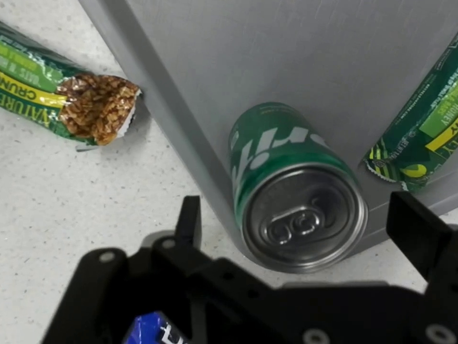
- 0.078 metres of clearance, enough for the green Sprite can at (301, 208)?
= Yes
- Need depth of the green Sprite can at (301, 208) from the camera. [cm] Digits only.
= 14.4
